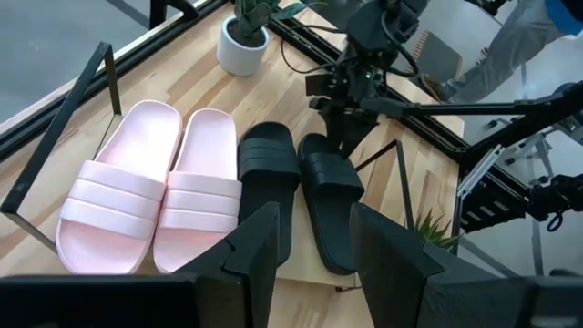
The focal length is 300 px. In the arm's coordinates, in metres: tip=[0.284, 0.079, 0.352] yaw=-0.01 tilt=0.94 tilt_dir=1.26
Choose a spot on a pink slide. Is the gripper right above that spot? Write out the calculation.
Pink slide: at (110, 210)
Going straight down, the gripper lands at: (201, 307)
Offset right in the image ≈ -0.124 m
Offset up in the image ≈ 0.085 m
Image right, in the arm's axes = (cos(yaw), sin(yaw)) = (cos(-0.01), sin(-0.01)) = (1.000, -0.010)
Image up, in the arm's axes = (-sin(yaw), cos(yaw)) = (0.010, 1.000)
Move = offset right × image right + offset up × image up = -0.124 × (1.000, -0.010) + 0.085 × (0.010, 1.000) = (-0.123, 0.086) m
New position = tip + move = (0.284, 0.079) + (-0.123, 0.086) = (0.161, 0.165) m
Length of the move = √((-0.123)² + 0.086²) = 0.150 m
Lined up (within 0.02 m)? 0.150 ≥ 0.02, so no
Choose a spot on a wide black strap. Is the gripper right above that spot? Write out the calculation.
Wide black strap: at (266, 155)
Going straight down, the gripper lands at: (201, 307)
Offset right in the image ≈ 0.053 m
Offset up in the image ≈ 0.199 m
Image right, in the arm's axes = (cos(yaw), sin(yaw)) = (cos(-0.01), sin(-0.01)) = (1.000, -0.010)
Image up, in the arm's axes = (-sin(yaw), cos(yaw)) = (0.010, 1.000)
Move = offset right × image right + offset up × image up = 0.053 × (1.000, -0.010) + 0.199 × (0.010, 1.000) = (0.055, 0.198) m
New position = tip + move = (0.284, 0.079) + (0.055, 0.198) = (0.339, 0.277) m
Length of the move = √(0.055² + 0.198²) = 0.205 m
Lined up (within 0.02 m)? 0.205 ≥ 0.02, so no
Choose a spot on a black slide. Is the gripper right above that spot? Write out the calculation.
Black slide: at (332, 188)
Going straight down, the gripper lands at: (201, 307)
Offset right in the image ≈ 0.165 m
Offset up in the image ≈ 0.169 m
Image right, in the arm's axes = (cos(yaw), sin(yaw)) = (cos(-0.01), sin(-0.01)) = (1.000, -0.010)
Image up, in the arm's axes = (-sin(yaw), cos(yaw)) = (0.010, 1.000)
Move = offset right × image right + offset up × image up = 0.165 × (1.000, -0.010) + 0.169 × (0.010, 1.000) = (0.167, 0.167) m
New position = tip + move = (0.284, 0.079) + (0.167, 0.167) = (0.451, 0.246) m
Length of the move = √(0.167² + 0.167²) = 0.236 m
Lined up (within 0.02 m)? 0.236 ≥ 0.02, so no
